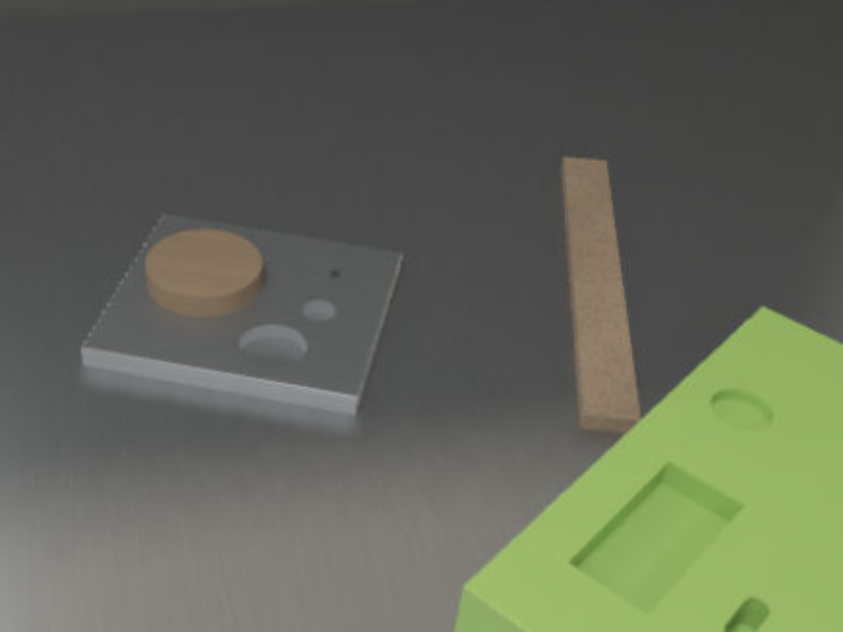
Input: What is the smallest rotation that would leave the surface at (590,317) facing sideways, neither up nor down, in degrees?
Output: 90
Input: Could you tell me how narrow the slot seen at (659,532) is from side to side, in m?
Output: 0.03
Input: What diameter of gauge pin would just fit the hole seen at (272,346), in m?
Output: 0.03
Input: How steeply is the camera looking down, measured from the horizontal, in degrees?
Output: 38
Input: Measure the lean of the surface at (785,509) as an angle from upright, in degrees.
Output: 90
